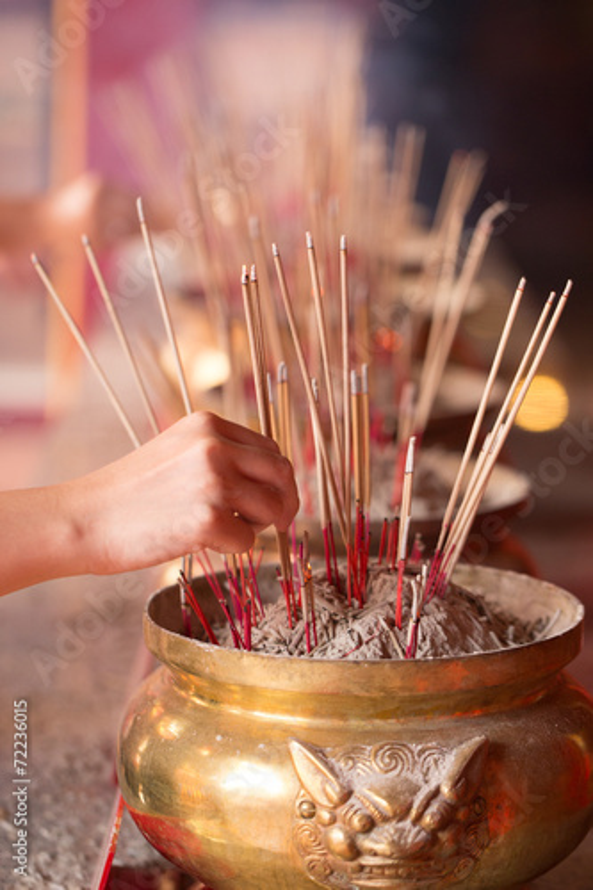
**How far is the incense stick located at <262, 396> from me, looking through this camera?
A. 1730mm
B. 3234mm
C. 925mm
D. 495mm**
C.

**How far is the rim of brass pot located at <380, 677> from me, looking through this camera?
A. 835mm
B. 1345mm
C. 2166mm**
A.

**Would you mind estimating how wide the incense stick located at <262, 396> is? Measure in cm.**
0.4cm.

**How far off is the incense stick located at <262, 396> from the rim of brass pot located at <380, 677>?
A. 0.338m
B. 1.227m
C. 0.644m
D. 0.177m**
D.

